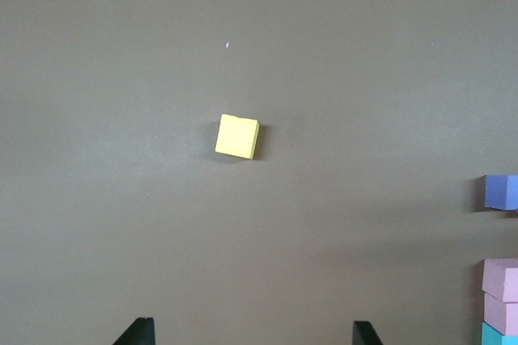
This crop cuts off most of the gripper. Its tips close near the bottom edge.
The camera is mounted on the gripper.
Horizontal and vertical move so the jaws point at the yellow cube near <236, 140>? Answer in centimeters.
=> left by 5.4 centimetres, up by 14.4 centimetres
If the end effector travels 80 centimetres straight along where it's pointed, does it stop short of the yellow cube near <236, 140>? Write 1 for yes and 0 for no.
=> 0
